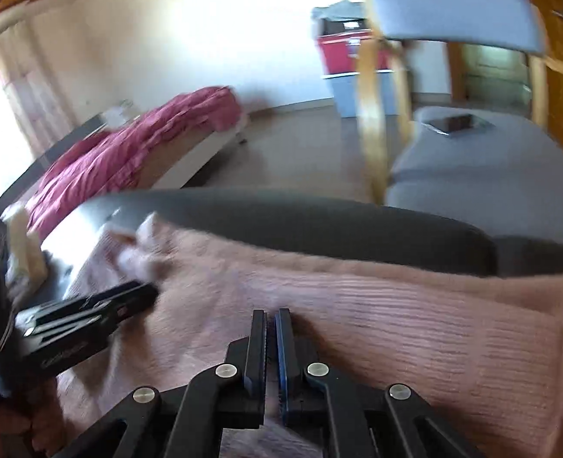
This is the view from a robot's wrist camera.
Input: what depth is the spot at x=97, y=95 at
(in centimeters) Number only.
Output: 237.8
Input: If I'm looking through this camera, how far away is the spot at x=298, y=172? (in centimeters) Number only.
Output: 140.4
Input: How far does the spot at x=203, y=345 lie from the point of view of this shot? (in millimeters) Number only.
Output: 128
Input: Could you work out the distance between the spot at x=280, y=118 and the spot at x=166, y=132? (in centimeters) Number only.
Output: 121.3
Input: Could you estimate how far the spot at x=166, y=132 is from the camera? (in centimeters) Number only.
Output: 126.0
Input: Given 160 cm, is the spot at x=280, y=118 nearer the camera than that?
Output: Nope
